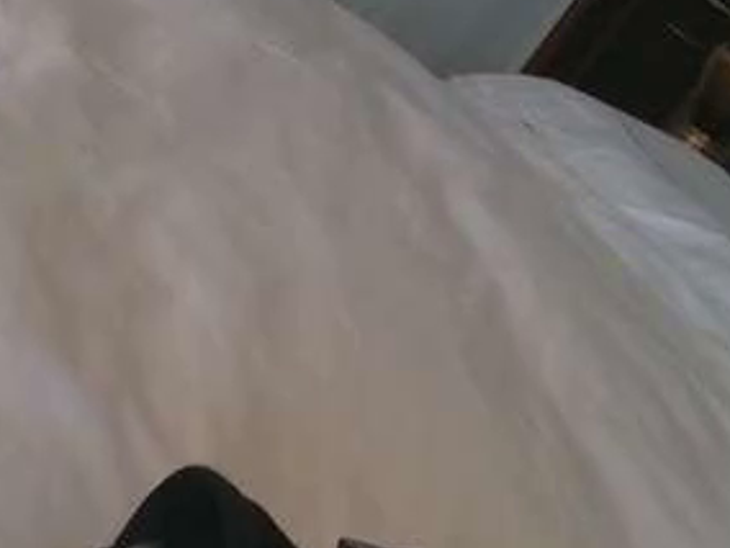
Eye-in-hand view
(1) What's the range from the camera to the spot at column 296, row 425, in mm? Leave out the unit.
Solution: 413
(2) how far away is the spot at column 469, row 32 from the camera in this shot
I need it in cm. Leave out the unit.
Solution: 359.5
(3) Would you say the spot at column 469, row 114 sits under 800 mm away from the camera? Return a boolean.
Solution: False
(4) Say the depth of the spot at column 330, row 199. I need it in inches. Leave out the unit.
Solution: 26.1
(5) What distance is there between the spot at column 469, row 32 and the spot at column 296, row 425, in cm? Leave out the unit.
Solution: 332.0
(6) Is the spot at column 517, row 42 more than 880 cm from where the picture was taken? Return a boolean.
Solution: False
